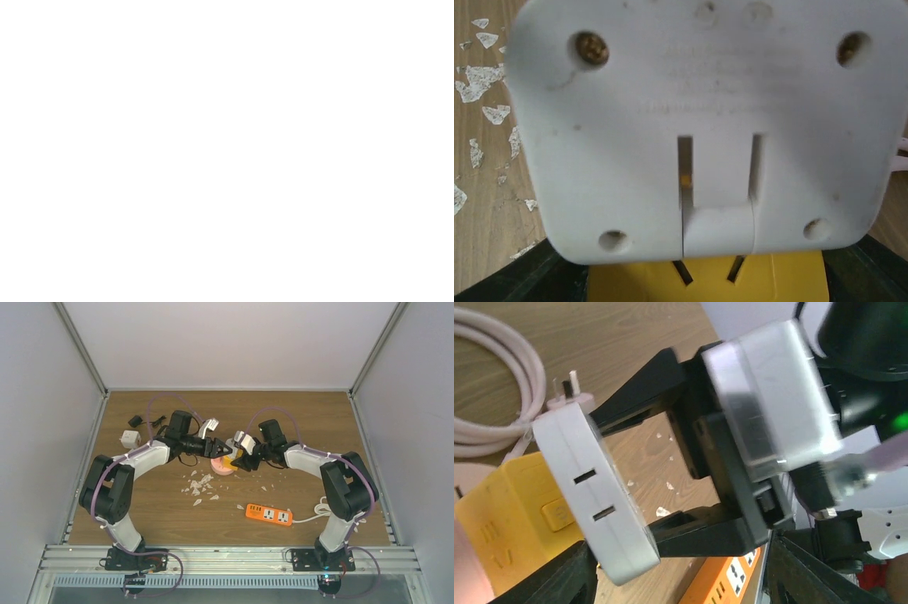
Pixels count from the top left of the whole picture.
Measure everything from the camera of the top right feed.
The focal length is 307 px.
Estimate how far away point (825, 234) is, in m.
0.064
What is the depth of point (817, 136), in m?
0.057
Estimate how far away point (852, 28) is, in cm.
5.1
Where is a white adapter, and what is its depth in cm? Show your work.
Location: (712, 102)
Opposite edges: (516, 118), (907, 118)
Apparent size = 907 − 516 = 391 px
Actual size ≈ 7.1 cm
Depth = focal length × actual size ÷ apparent size = 307 × 7.1 ÷ 391 = 5.6 cm
